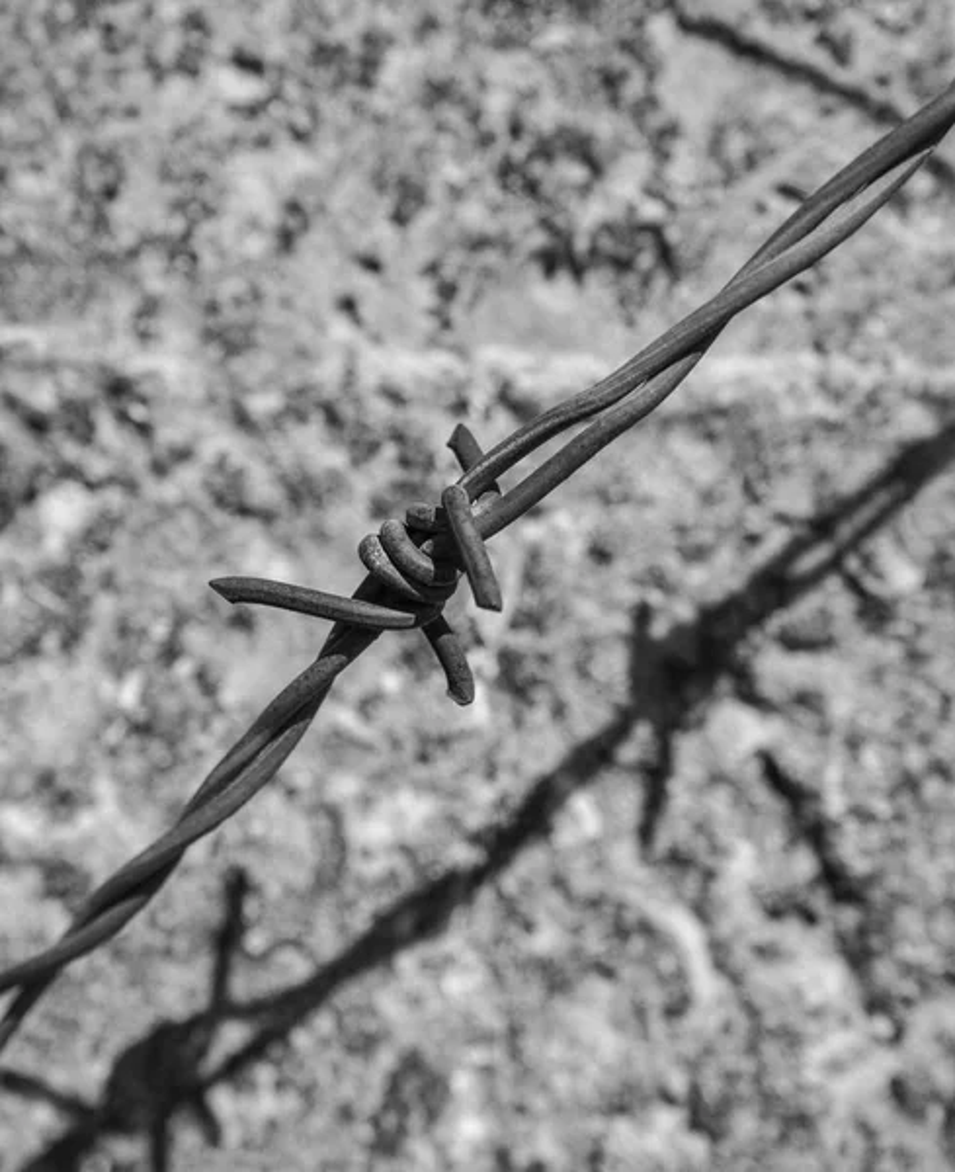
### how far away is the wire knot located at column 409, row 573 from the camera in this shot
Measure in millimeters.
214

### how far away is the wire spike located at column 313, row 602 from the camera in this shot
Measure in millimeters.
214

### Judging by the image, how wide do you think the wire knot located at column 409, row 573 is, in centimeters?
2.6

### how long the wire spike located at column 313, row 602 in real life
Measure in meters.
0.021

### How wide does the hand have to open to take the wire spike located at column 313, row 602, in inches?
0.1

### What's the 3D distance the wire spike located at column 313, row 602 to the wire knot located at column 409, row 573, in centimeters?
1.0

